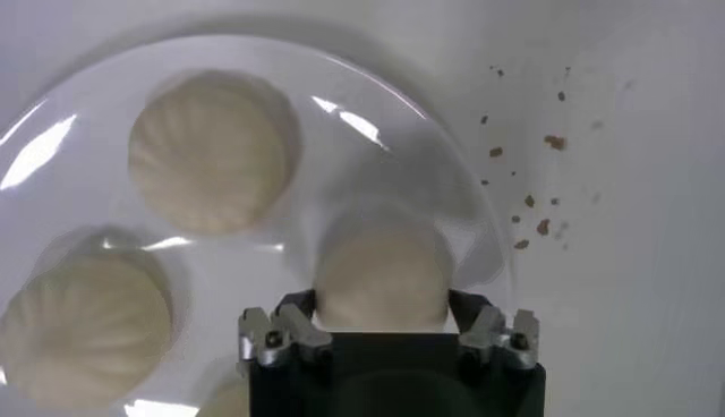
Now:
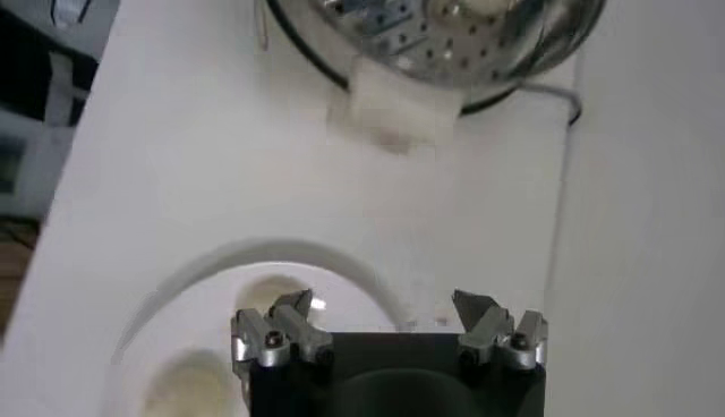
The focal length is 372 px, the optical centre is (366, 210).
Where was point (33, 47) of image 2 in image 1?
out of view
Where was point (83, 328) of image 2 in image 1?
out of view
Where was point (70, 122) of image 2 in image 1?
out of view
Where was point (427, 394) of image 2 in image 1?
on the gripper
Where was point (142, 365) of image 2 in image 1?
out of view
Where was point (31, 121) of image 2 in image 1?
out of view
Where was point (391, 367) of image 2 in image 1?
on the gripper
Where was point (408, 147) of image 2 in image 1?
out of view
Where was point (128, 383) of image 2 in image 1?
out of view
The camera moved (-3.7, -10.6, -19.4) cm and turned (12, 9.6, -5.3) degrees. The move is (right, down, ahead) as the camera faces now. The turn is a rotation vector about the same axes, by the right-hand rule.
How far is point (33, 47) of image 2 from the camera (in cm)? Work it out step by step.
Same point in image 1: out of view, so can't triangulate
Depth ≈ 73.0 cm
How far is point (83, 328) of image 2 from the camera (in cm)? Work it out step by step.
Same point in image 1: out of view, so can't triangulate
Depth ≈ 35.8 cm
